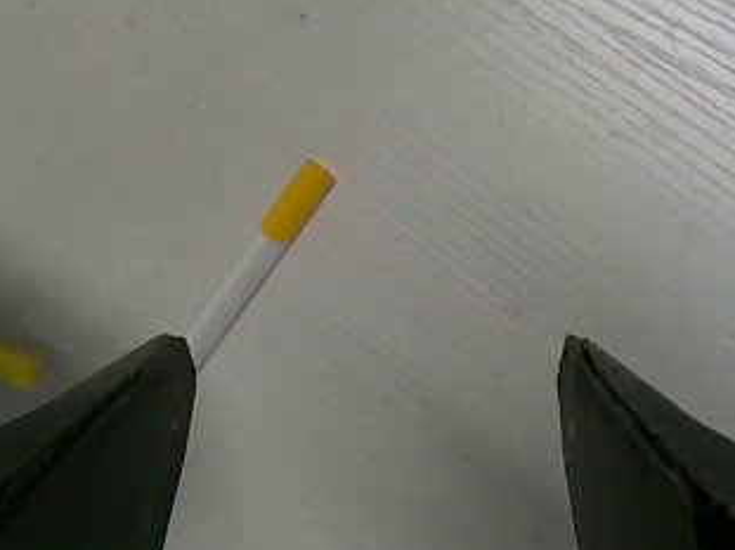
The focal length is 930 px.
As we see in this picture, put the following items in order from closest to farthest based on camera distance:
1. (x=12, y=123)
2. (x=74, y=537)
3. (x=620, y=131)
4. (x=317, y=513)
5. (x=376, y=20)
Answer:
(x=74, y=537) → (x=620, y=131) → (x=376, y=20) → (x=317, y=513) → (x=12, y=123)

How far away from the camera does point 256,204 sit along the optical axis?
1.121 ft

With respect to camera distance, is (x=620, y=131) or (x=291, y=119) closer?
(x=620, y=131)

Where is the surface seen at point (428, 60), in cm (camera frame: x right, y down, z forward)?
(2.1, -7.4, 31.5)

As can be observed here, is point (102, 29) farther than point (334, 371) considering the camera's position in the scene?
Yes

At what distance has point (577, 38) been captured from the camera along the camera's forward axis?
0.297m

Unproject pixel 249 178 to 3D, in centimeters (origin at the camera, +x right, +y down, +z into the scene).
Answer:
(-4.3, -3.6, 34.2)

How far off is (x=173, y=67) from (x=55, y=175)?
67 millimetres

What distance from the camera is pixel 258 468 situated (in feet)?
1.145

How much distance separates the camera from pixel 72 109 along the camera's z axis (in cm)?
36.7

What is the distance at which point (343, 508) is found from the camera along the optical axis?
338 mm

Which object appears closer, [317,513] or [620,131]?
[620,131]

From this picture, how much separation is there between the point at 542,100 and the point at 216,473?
184 millimetres

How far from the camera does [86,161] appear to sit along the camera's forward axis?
36.6 centimetres

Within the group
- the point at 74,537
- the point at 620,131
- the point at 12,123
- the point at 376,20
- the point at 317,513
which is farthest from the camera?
the point at 12,123

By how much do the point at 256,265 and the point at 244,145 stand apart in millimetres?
45

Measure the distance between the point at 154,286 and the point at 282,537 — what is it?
10.6 cm

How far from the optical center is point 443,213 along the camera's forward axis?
0.317 meters

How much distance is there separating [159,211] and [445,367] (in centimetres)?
12.5

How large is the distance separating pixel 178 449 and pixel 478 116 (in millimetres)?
196

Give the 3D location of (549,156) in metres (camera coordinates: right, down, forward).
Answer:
(0.060, -0.039, 0.303)

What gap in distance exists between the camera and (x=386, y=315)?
12.88 inches

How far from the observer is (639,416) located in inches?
4.23
